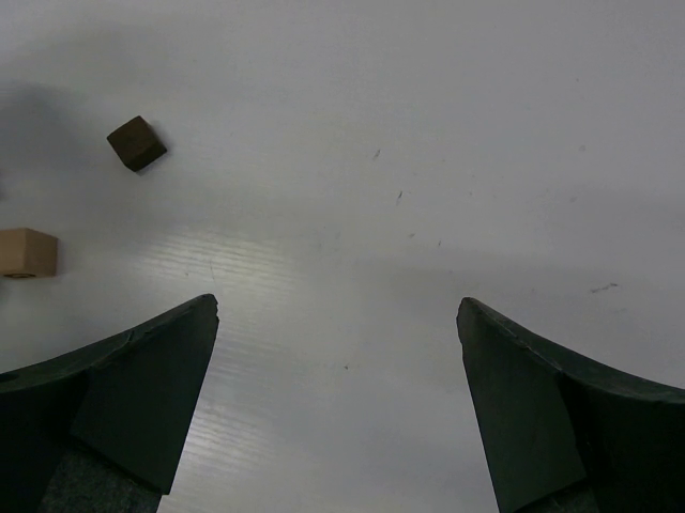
* **the small reddish-dark cube seen at (134, 141) along-axis offset from the fingertips:** 171 mm.
* **TCP lateral offset to the small reddish-dark cube seen at (134, 141):** Left: 151 mm.
